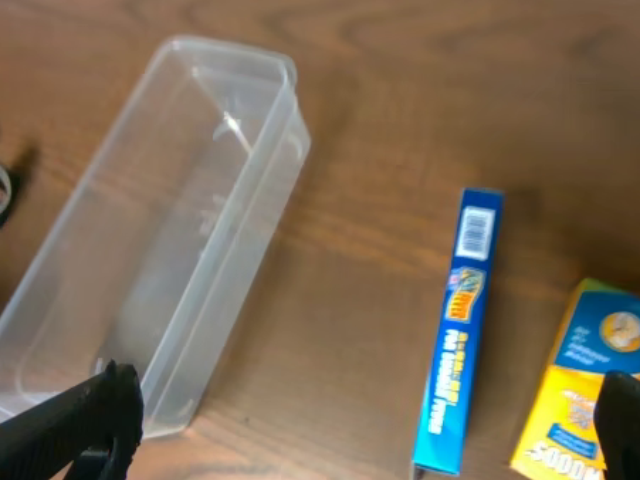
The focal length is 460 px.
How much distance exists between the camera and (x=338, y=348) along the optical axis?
1.258 ft

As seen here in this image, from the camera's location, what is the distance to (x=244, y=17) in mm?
532

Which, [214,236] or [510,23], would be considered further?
[510,23]

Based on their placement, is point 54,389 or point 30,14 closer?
point 54,389

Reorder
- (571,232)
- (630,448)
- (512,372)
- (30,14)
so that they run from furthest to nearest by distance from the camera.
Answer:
1. (30,14)
2. (571,232)
3. (512,372)
4. (630,448)

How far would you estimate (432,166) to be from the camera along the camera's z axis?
41.5 cm

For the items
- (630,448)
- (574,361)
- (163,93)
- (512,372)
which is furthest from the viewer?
(163,93)

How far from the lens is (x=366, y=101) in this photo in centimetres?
45.5

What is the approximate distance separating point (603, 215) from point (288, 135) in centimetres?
27.4

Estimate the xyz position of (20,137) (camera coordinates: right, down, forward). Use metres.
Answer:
(-0.336, -0.117, 0.554)

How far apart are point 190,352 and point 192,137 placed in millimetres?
219

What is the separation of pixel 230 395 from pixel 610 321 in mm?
300

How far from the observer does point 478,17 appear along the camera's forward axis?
0.46 m

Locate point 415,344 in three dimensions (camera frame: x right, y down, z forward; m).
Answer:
(0.078, 0.085, 0.368)

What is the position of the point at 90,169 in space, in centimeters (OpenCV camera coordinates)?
(-18.1, -5.6, 38.3)

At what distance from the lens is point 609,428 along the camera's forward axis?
0.09 meters

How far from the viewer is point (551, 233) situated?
14.48 inches

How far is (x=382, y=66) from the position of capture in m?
0.47

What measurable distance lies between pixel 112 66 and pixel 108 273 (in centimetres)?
25.7

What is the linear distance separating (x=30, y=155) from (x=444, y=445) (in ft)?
1.73

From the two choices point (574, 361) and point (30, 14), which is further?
point (30, 14)

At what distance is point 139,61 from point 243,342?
355mm

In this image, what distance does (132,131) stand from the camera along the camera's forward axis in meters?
0.40
